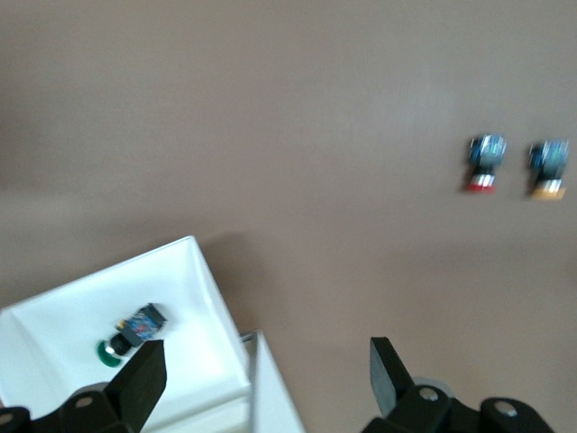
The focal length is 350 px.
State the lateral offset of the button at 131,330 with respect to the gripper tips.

17.7 cm left.

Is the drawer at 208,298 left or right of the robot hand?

Left, no doubt.

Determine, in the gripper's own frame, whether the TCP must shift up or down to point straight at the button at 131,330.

For pointing at the button at 131,330, the required vertical shift in the end effector's frame is down.

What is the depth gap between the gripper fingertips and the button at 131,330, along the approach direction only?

24.1 cm ahead.

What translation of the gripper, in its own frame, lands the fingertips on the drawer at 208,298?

The gripper should go 8.1 cm left, 5.9 cm down and 23.0 cm forward.

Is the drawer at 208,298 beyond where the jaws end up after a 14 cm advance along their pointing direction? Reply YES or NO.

YES

